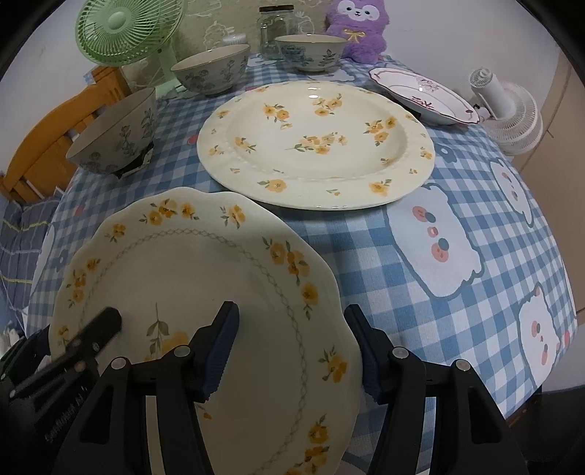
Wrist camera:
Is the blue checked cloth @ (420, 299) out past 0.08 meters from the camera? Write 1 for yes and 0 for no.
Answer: 1
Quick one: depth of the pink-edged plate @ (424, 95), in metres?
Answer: About 0.259 meters
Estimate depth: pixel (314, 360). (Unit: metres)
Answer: About 0.094 meters
